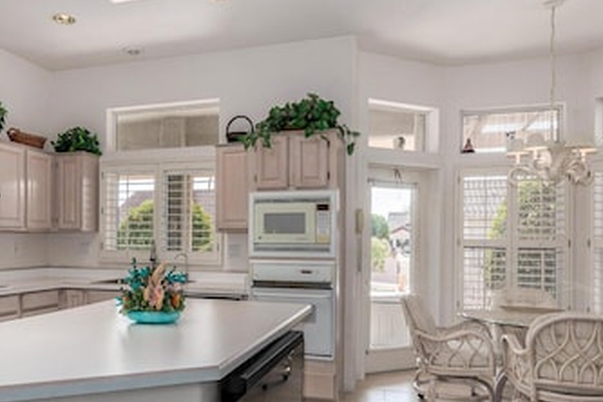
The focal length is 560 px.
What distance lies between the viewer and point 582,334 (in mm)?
3827

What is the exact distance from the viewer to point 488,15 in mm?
4992

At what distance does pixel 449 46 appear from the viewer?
225 inches

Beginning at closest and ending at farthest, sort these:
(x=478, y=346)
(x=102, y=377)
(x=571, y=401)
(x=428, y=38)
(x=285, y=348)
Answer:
(x=102, y=377) < (x=285, y=348) < (x=571, y=401) < (x=478, y=346) < (x=428, y=38)

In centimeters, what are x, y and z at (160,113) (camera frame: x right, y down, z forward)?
(-151, -93, 583)

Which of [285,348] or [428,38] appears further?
[428,38]

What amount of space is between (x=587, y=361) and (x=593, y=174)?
271cm

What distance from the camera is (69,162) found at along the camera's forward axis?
5398 mm

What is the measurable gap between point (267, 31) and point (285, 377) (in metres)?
3.51

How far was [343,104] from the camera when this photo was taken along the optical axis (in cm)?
529

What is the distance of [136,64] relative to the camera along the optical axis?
572 centimetres

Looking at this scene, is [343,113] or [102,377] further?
[343,113]

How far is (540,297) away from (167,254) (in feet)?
11.2

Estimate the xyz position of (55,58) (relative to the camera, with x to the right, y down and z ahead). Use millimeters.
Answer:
(-2514, -1456, 5475)

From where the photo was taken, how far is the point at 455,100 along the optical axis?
6.31 m

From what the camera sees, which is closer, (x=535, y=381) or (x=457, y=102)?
(x=535, y=381)

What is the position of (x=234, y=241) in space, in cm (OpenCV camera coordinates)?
(-67, 40, 541)

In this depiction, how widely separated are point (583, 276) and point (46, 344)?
5454 millimetres

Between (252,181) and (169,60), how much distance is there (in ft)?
5.71

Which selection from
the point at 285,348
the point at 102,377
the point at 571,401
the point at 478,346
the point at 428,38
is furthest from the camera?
the point at 428,38

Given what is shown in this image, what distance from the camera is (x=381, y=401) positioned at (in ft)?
15.8

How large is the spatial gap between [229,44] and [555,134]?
3.40 metres

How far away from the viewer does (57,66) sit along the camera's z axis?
18.8ft
